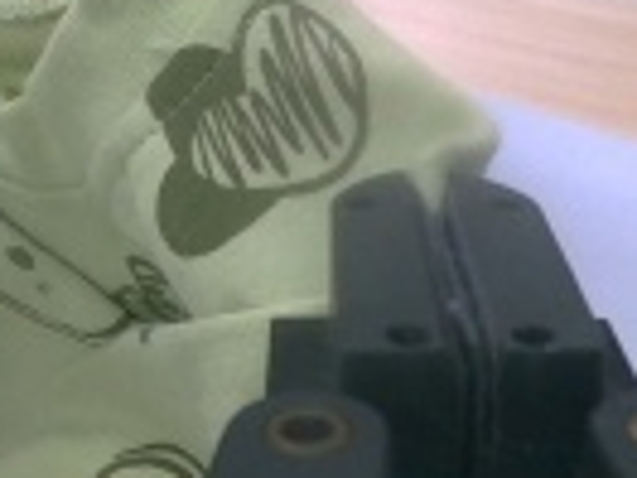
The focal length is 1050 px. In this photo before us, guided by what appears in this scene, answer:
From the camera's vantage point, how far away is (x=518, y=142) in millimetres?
319

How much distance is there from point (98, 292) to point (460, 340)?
106mm

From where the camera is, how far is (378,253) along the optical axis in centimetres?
9.4

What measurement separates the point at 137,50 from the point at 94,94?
0.011 meters

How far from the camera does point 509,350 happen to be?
0.079m

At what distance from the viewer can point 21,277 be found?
184 mm

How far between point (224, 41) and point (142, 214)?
30mm

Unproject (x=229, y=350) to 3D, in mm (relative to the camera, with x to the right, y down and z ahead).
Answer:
(-12, 15, 143)

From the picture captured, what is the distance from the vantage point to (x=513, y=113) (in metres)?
0.329

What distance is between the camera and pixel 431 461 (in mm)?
81

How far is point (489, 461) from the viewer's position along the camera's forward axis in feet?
0.263

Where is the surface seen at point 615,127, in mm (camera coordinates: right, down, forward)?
(100, -38, 350)

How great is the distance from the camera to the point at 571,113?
0.359m

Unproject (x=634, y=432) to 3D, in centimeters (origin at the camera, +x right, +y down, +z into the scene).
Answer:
(2.1, 1.3, 7.0)

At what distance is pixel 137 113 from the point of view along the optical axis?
0.150 meters

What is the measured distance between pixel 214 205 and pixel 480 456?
0.250ft
